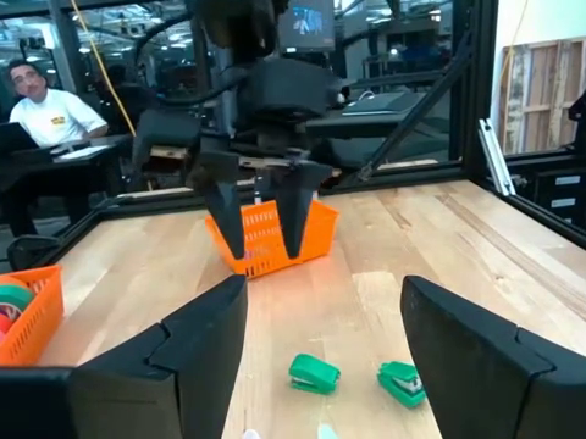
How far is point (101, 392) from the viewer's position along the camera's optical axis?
38 millimetres

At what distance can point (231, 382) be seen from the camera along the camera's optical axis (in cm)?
8.8

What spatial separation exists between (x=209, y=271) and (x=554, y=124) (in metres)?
3.55

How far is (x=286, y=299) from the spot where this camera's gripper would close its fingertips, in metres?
0.34

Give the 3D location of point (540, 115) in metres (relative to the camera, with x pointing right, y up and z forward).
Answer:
(1.969, 0.832, 3.163)

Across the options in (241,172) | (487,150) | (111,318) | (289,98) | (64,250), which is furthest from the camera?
(487,150)

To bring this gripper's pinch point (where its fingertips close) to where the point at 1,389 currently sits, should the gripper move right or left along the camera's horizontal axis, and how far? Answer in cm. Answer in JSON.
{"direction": "left", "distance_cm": 3.5}

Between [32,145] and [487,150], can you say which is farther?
[32,145]

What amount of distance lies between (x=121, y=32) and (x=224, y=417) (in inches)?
139.08

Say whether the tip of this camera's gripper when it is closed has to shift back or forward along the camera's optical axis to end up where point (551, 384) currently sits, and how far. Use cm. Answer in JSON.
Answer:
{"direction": "back", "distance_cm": 5.5}

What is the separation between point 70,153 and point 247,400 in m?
2.14

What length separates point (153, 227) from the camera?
696mm

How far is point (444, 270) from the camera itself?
0.46 meters

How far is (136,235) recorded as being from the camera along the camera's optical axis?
0.67m

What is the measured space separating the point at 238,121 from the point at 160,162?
0.07 meters

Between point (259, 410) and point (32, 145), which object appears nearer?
point (259, 410)

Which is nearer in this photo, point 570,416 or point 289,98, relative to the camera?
point 570,416

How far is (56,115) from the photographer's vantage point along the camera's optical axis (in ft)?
6.99

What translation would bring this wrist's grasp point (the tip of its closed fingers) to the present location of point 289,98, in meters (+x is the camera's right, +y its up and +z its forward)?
(-0.011, 0.104, 0.164)

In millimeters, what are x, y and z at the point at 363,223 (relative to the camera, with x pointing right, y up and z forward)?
(108, -7, 613)

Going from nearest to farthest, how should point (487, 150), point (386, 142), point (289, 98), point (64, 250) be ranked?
point (289, 98)
point (64, 250)
point (487, 150)
point (386, 142)

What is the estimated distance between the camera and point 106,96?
112.47 inches

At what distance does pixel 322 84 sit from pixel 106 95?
3036 millimetres

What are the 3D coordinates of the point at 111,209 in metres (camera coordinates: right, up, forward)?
(-0.355, 0.020, 0.767)

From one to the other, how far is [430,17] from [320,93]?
3288 mm

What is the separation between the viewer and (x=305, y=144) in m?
0.33

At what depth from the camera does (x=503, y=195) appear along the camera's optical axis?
662 millimetres
